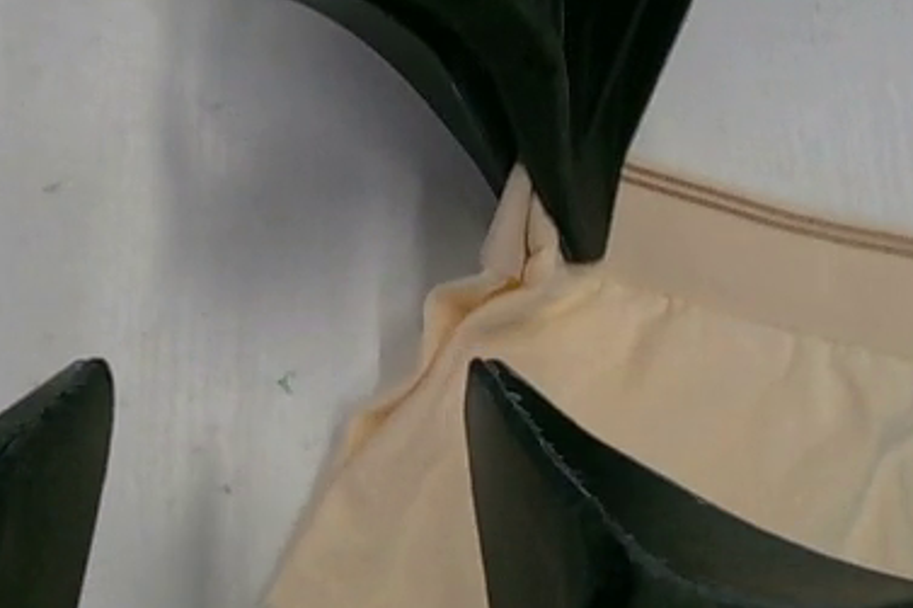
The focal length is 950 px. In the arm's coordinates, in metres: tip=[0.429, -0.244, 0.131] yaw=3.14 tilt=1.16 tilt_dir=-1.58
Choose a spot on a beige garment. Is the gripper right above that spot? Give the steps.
Beige garment: pixel (773, 354)
Going straight down, the gripper lands at: (308, 444)
Error right in the picture ≈ 0.131 m
Error up in the picture ≈ 0.023 m
Picture right, in the arm's axes = (cos(yaw), sin(yaw)) = (cos(3.14), sin(3.14)) = (-1.000, 0.002)
Picture up, in the arm's axes = (-sin(yaw), cos(yaw)) = (-0.002, -1.000)
Move = error right · picture right + error up · picture up = 0.131 · (-1.000, 0.002) + 0.023 · (-0.002, -1.000) = (-0.131, -0.023) m
Target = tip + move = (0.429, -0.244) + (-0.131, -0.023) = (0.298, -0.267) m
Length of the move = √((-0.131)² + (-0.023)²) = 0.133 m
Lined up (within 0.02 m)? 0.133 ≥ 0.02, so no
